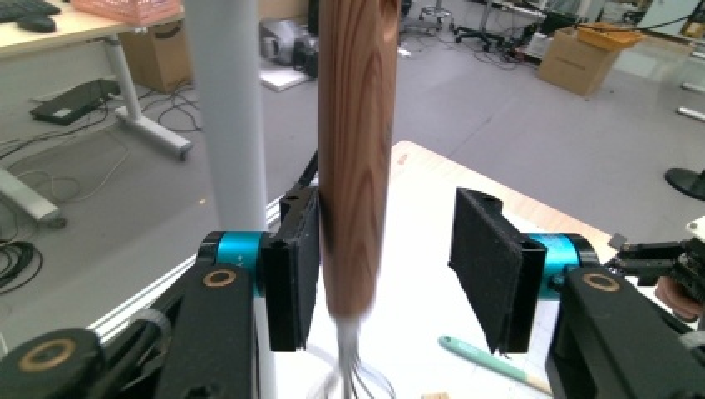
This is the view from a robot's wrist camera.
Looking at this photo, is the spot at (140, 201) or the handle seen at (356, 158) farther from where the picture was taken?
the spot at (140, 201)

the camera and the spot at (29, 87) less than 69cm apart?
nope

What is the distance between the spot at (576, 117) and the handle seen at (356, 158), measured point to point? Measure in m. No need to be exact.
2.84m

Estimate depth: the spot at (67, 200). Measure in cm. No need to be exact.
138cm

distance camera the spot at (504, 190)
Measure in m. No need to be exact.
0.71m

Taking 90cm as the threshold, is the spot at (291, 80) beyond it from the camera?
yep

